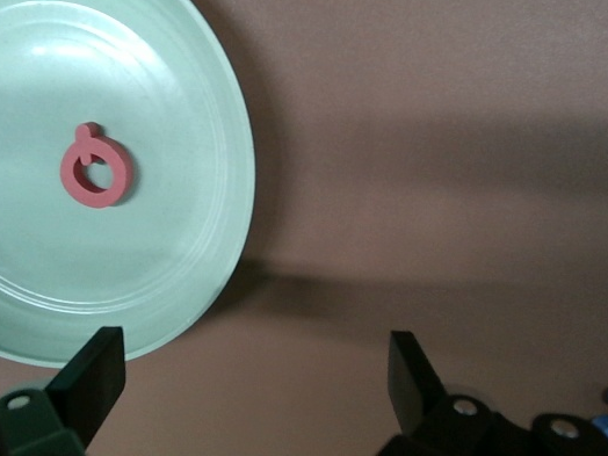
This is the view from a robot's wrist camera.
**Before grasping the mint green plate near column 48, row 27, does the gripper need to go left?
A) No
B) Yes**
B

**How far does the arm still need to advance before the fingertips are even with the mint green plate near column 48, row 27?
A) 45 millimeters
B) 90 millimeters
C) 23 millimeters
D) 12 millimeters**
A

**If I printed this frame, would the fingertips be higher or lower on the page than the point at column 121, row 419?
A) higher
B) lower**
A

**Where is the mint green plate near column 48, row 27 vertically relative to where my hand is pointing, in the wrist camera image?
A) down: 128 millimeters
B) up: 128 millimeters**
B

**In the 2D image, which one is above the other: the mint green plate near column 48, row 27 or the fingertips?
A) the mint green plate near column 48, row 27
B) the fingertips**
A

